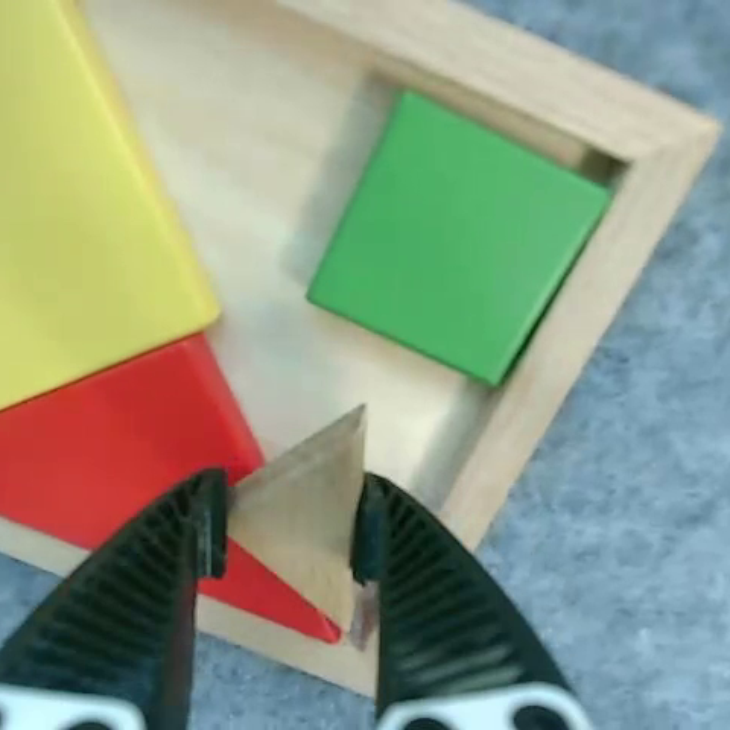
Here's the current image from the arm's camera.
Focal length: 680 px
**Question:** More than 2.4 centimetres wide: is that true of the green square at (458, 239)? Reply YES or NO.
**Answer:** YES

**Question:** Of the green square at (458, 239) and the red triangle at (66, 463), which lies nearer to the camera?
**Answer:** green square

